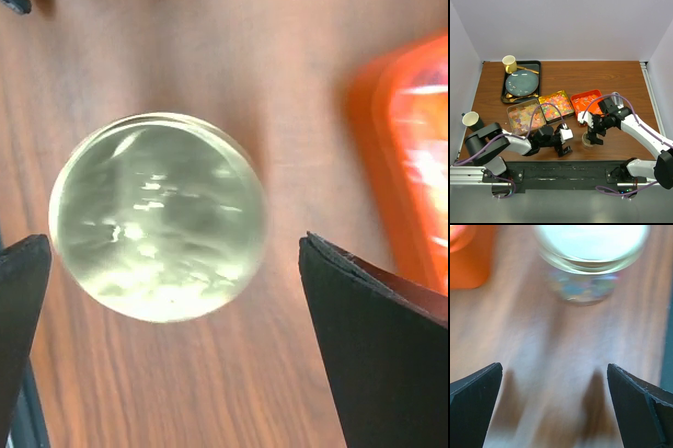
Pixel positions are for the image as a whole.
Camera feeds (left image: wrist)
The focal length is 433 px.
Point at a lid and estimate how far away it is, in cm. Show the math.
Location: (159, 213)
Opposite edges: (49, 218), (264, 218)
Size in pixels = 264 - 49 = 215 px
True size ~ 7.7 cm
Distance = focal length * true size / size in pixels = 433 * 7.7 / 215 = 15.5 cm
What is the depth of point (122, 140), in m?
0.148
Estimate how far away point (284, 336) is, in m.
0.249
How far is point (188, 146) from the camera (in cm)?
14.5
